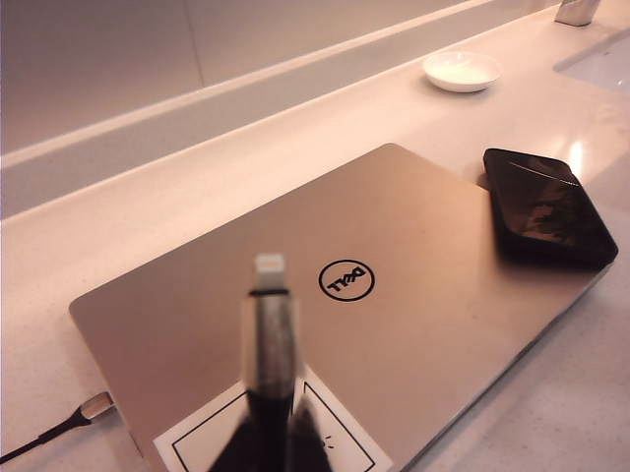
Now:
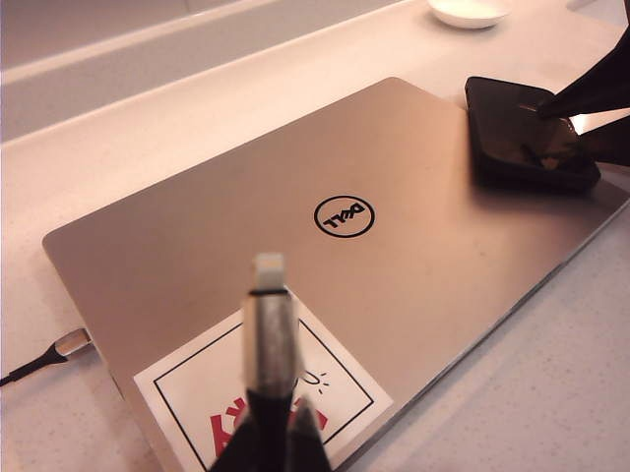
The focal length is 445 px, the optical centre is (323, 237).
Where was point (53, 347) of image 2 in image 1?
[79, 410]
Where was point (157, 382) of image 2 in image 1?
[175, 445]
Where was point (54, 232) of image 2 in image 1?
[81, 297]
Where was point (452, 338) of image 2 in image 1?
[447, 400]
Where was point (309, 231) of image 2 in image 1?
[314, 295]
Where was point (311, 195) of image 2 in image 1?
[316, 259]
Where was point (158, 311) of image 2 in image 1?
[176, 375]
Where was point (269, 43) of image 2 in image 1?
[276, 109]
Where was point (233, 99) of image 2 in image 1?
[243, 164]
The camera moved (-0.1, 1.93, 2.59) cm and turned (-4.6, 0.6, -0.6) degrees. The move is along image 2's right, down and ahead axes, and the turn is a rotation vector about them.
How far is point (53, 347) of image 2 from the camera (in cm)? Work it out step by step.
In image 1: (79, 410)
Lens distortion: small
With the camera's turn undone = (79, 410) rotated by (4.6, -0.6, 0.6) degrees = (78, 368)
Shift in x = 78 - 53 = 25 px
Pixels from centre = 78 - 323 = -245 px
Depth = (focal length * move right - pixels from centre * move ahead) / shift = (445 * (-0.1) - (-245) * 2.59) / 25 = (-44.5 - (-634.55)) / 25 = 590.05 / 25 = 23.6 cm
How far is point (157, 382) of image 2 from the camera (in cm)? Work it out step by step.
In image 1: (175, 445)
Lens distortion: small
With the camera's turn undone = (175, 445) rotated by (4.6, -0.6, 0.6) degrees = (173, 402)
Shift in y = 402 - 382 = 20 px
Pixels from centre = 402 - 237 = 165 px
Depth = (focal length * move down - pixels from centre * move ahead) / shift = (445 * 1.93 - 165 * 2.59) / 20 = (858.85 - 427.35) / 20 = 431.5 / 20 = 21.6 cm
